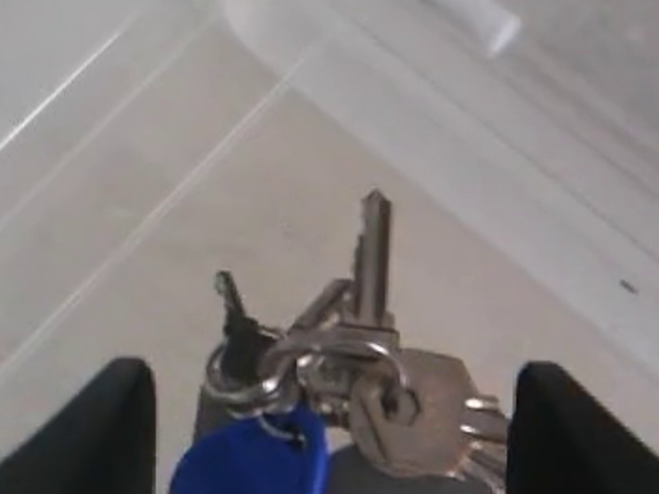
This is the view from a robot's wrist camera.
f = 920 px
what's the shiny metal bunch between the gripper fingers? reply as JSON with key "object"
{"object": "keys"}
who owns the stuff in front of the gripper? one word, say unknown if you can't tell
Unknown
Looking at this photo, is the keys at (x=361, y=395) farther from the camera than the point at (x=601, y=384)?
no
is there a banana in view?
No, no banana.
dist the point at (x=629, y=438) to the point at (x=91, y=181) (meters)?
0.222 meters
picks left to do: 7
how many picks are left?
7 picks left
What's the length of the vector from the point at (x=288, y=121) to the keys at (x=361, y=395) (meters)?
0.125 meters
